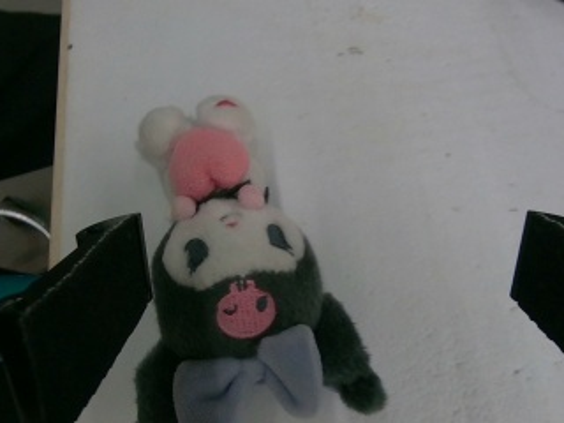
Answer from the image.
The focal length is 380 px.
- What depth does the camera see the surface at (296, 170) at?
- Roughly 0.197 m.
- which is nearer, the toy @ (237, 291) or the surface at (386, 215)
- The toy @ (237, 291).
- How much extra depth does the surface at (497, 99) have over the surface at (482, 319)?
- Roughly 0.049 m.
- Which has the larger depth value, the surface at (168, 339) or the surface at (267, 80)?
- The surface at (267, 80).
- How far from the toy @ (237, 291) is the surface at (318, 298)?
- Roughly 0.029 m.
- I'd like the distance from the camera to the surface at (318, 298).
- Roughly 0.131 m.
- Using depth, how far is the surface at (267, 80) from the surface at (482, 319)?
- Roughly 0.166 m.
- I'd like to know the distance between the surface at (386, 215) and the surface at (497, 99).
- Roughly 0.109 m.
